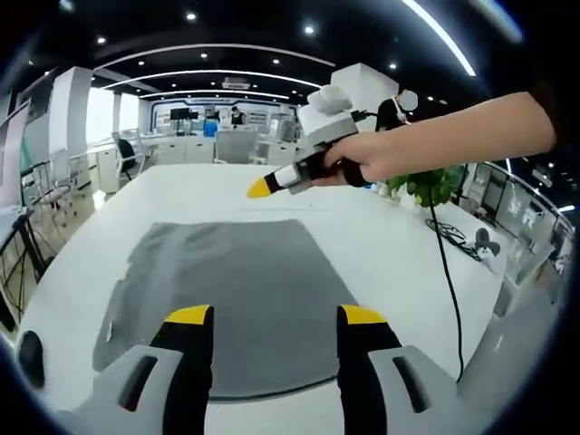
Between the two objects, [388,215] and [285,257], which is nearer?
[285,257]

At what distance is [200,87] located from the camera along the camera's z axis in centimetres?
482.2

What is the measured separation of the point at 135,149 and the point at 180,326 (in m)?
2.666

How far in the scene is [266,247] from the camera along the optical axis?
364 millimetres

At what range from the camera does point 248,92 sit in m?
5.148

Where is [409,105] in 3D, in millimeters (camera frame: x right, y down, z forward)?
(1148, -1056, 1239)

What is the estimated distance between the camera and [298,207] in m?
0.571

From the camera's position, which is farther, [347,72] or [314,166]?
[347,72]

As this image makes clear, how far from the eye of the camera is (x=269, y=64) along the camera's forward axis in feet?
11.799

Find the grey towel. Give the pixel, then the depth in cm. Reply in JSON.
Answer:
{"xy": [227, 299], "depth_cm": 24.0}

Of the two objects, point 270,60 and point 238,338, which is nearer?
point 238,338

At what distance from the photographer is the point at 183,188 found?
59.6 cm

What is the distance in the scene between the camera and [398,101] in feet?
4.298

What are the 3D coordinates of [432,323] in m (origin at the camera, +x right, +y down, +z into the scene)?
(0.251, 0.174, 0.215)

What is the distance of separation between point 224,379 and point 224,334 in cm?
5.9

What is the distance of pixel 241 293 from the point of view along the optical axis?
0.837 feet

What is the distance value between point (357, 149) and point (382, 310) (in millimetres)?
238

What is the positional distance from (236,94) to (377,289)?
6647mm

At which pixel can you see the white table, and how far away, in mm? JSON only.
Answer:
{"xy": [390, 263], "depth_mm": 366}
